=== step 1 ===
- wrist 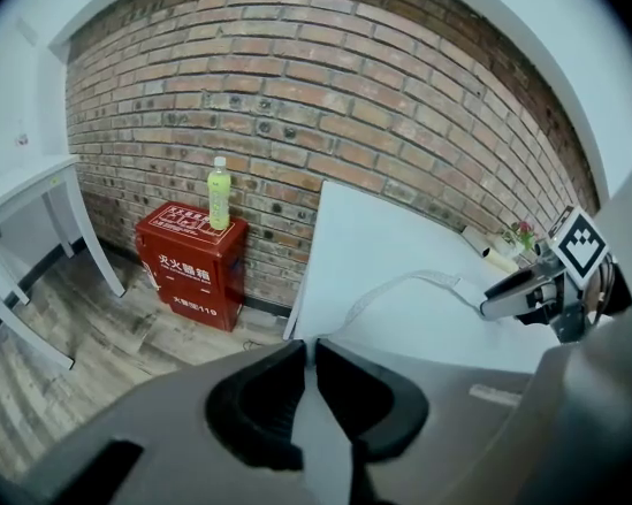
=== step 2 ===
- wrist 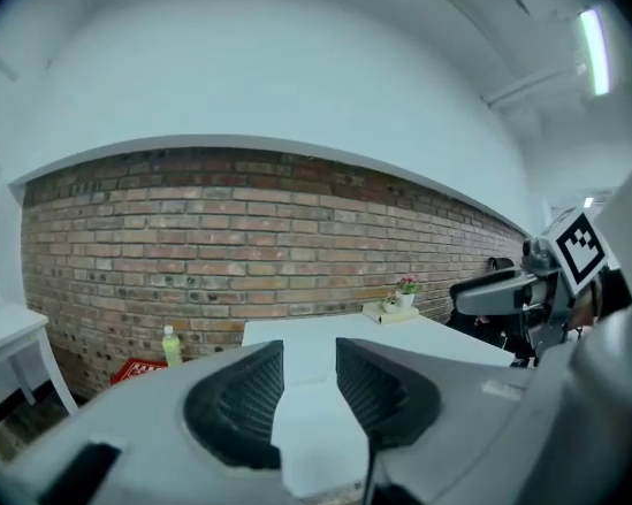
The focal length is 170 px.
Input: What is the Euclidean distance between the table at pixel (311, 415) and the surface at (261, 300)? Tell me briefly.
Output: Estimated: 48 cm.
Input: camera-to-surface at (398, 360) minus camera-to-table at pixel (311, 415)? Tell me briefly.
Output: Roughly -20 cm.
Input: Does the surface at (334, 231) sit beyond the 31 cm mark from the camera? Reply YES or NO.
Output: YES
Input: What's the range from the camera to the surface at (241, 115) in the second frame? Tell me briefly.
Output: I'd estimate 48 cm.
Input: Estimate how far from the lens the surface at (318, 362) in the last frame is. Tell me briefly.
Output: Close to 43 cm.
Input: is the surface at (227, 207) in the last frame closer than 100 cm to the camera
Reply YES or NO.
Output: YES
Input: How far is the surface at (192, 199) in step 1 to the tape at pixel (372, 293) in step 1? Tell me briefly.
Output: About 69 cm apart.
